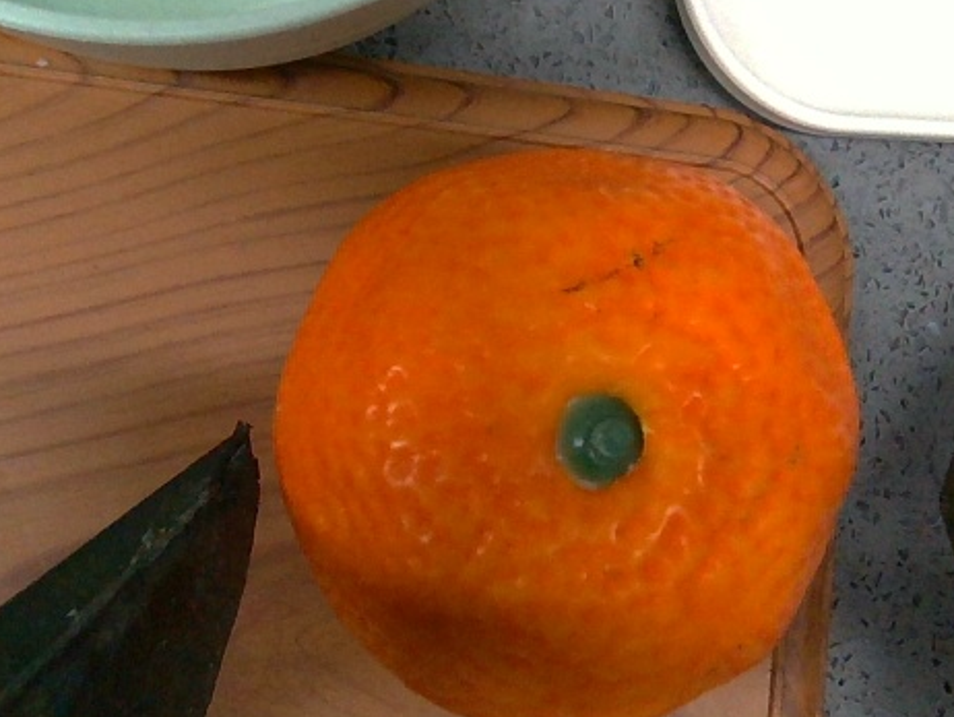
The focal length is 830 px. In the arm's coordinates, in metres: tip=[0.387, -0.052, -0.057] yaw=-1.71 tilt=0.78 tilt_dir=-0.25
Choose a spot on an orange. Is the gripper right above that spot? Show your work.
Orange: at (560, 434)
Where the gripper would land: (600, 470)
Error right in the image ~ -0.009 m
Error up in the image ~ 0.002 m
Image right, in the arm's axes = (cos(yaw), sin(yaw)) = (cos(-1.71), sin(-1.71)) = (-0.139, -0.990)
Image up, in the arm's axes = (-sin(yaw), cos(yaw)) = (0.990, -0.139)
Move = error right * image right + error up * image up = -0.009 * (-0.139, -0.990) + 0.002 * (0.990, -0.139) = (0.003, 0.009) m
New position = tip + move = (0.387, -0.052) + (0.003, 0.009) = (0.390, -0.043) m
Distance to move = sqrt(0.003**2 + 0.009**2) = 0.009 m
Lined up (within 0.02 m)? 0.009 < 0.02, so yes
